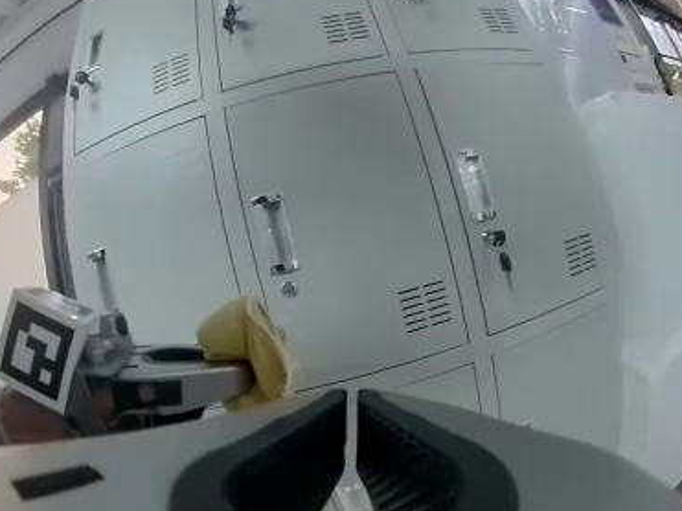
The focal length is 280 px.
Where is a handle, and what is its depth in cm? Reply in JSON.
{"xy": [269, 208], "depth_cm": 36.0}
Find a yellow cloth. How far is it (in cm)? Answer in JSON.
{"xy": [239, 331], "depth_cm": 20.8}
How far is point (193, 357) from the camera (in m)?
0.229
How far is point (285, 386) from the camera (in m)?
0.195
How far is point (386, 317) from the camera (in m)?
0.371
